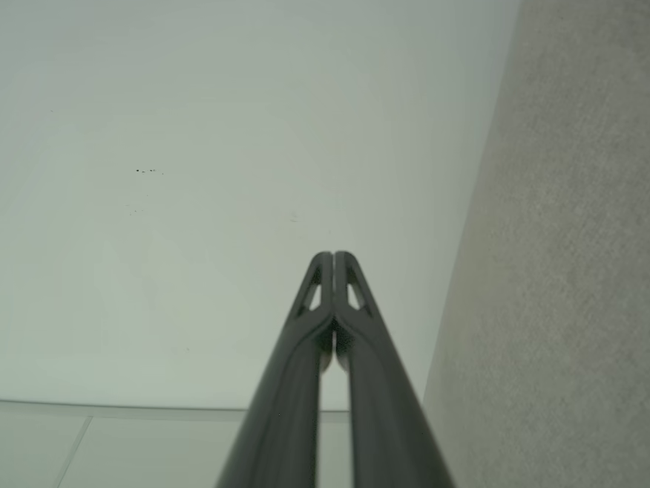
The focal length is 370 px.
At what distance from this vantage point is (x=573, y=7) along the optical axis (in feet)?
0.666

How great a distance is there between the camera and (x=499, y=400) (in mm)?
299

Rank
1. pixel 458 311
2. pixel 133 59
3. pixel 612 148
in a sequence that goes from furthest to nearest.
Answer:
pixel 133 59 > pixel 458 311 > pixel 612 148

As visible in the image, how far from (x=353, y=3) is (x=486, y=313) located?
1.372ft

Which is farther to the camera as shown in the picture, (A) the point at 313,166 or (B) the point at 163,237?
(B) the point at 163,237

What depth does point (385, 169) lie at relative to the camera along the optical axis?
1.929ft

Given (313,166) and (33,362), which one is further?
(33,362)

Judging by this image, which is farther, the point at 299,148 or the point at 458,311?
the point at 299,148

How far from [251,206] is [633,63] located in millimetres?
551

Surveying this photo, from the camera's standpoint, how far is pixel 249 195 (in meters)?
0.627

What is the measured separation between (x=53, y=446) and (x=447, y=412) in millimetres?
860

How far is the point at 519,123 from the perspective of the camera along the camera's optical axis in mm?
269

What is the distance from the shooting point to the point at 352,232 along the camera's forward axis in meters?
0.658

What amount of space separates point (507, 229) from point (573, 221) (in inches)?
3.31

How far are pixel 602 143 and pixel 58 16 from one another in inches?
25.72

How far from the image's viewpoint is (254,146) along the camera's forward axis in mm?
579

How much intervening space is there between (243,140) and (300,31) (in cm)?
18.0

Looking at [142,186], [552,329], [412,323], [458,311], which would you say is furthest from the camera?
[412,323]

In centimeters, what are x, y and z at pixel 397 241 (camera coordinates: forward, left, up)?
(66.3, -13.2, 0.6)

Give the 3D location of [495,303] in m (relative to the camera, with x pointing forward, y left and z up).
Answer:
(0.308, -0.146, -0.051)

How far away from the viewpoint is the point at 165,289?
741 millimetres

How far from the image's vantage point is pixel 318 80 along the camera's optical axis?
20.47 inches

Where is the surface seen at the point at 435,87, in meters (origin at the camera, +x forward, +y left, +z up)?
(0.514, -0.158, 0.226)
